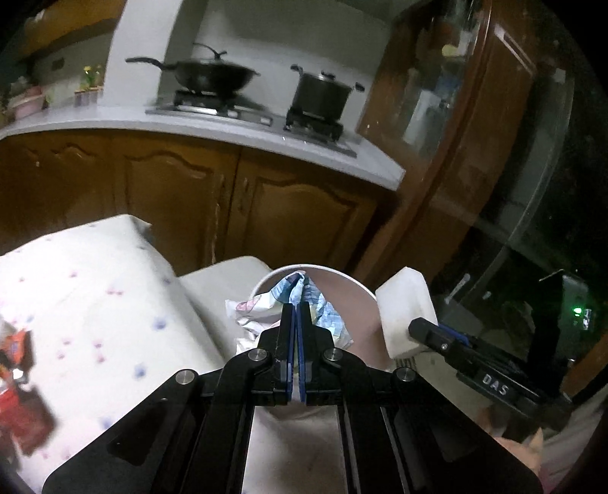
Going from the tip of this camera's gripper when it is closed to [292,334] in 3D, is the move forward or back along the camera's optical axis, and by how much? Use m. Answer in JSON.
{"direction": "back", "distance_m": 0.033}

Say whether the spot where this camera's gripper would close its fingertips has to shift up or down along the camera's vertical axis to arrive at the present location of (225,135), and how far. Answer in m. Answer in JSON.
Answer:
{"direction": "up", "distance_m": 0.332}

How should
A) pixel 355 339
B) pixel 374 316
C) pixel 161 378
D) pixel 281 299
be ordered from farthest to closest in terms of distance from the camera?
pixel 355 339, pixel 374 316, pixel 161 378, pixel 281 299

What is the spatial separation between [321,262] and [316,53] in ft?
3.10

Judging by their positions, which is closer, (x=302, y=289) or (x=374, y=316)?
(x=302, y=289)

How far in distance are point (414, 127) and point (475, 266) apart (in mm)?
675

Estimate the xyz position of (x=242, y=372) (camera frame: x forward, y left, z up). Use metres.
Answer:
(0.069, 0.017, -0.041)

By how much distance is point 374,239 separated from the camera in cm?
78.4

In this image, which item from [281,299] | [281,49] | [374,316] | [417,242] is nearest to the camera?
[281,299]

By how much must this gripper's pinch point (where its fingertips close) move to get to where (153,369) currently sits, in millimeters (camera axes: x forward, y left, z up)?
(51, 138, -83)

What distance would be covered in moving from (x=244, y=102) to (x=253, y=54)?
0.25 meters

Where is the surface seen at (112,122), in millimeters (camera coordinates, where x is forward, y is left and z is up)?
(472, 549, 390)

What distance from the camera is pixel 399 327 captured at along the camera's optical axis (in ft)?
0.59

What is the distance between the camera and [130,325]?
20.4cm

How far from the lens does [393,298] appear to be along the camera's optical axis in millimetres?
199

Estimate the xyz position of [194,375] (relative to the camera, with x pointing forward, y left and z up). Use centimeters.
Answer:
(6.6, 3.3, -4.2)

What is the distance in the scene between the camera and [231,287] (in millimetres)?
559

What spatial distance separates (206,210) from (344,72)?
35.04 inches

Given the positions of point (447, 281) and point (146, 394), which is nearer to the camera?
point (146, 394)

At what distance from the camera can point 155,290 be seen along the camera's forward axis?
250 millimetres

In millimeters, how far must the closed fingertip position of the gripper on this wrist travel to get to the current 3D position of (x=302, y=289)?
19

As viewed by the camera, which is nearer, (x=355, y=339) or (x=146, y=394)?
(x=146, y=394)

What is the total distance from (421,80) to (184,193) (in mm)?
958

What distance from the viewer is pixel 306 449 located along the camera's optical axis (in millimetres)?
268

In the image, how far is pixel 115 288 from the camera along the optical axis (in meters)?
0.23

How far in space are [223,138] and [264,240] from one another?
1.163ft

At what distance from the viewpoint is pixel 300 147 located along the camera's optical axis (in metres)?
0.58
